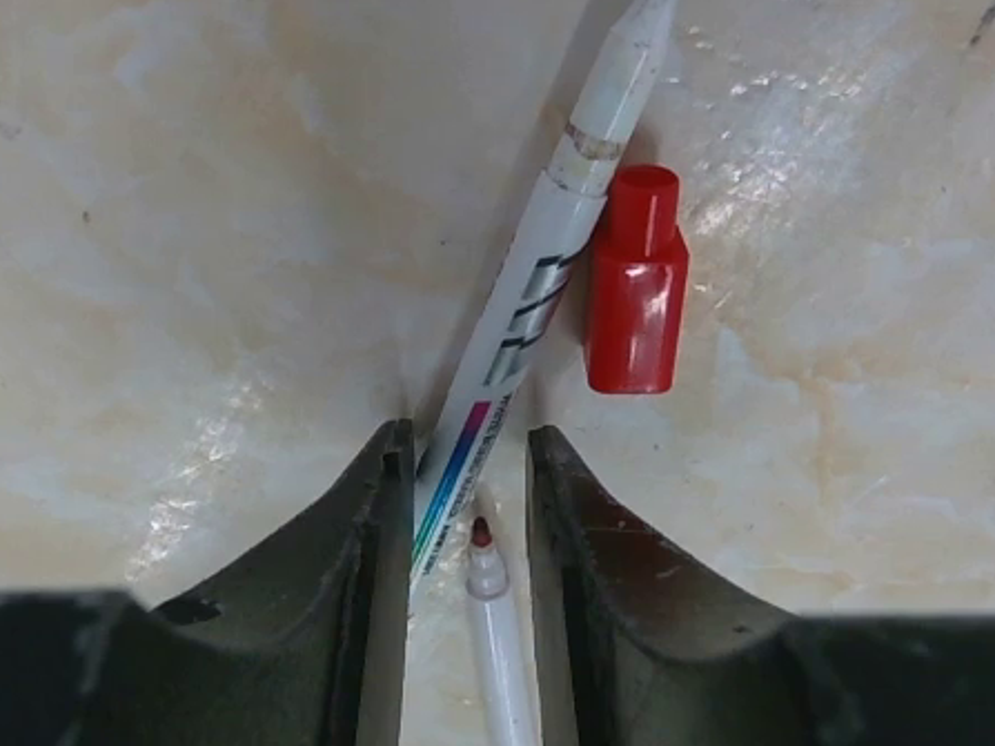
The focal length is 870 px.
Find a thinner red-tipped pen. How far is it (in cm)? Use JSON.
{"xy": [504, 671], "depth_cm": 18.7}
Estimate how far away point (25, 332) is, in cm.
14.5
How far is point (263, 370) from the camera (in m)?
0.148
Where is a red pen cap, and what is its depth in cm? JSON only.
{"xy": [635, 281], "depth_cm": 12.3}
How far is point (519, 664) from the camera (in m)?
0.187
